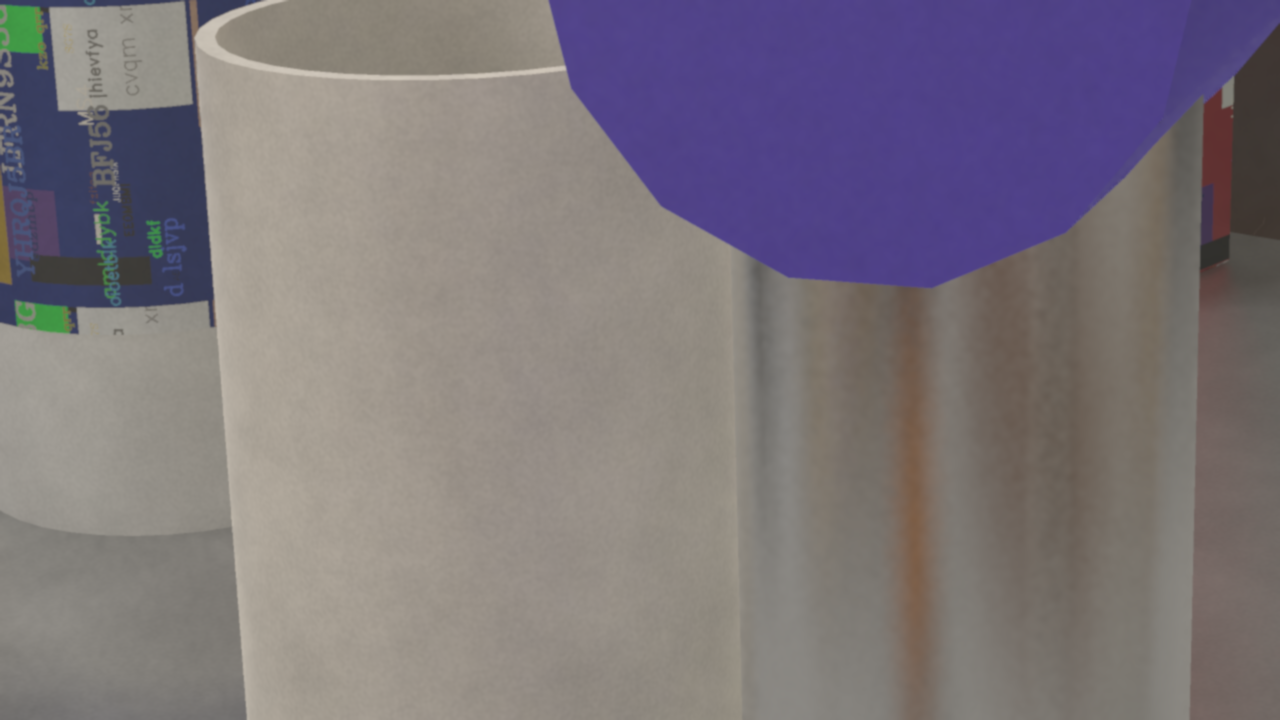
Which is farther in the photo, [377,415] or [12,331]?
[12,331]

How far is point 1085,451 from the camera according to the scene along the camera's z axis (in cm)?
30.7

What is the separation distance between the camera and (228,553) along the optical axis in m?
0.575

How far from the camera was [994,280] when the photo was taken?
0.300 meters

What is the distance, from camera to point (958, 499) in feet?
1.005

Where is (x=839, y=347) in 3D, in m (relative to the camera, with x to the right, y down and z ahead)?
(0.020, -0.001, 0.306)

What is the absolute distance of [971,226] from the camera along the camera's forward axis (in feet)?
0.937

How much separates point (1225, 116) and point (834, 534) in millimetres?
437

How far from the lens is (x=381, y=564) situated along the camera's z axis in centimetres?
44.9

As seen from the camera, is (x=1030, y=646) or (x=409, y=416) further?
(x=409, y=416)

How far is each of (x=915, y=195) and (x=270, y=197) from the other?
173 mm

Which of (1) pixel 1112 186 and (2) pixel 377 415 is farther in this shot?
(2) pixel 377 415

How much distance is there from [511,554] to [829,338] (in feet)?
0.485

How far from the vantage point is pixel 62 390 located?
0.579 meters

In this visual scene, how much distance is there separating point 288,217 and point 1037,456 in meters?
0.164

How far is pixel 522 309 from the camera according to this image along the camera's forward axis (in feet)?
1.432

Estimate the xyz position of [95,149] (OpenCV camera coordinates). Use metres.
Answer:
(-0.100, -0.038, 0.562)

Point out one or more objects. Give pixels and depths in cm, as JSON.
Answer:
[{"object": "mug", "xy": [461, 379], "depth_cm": 43.8}]
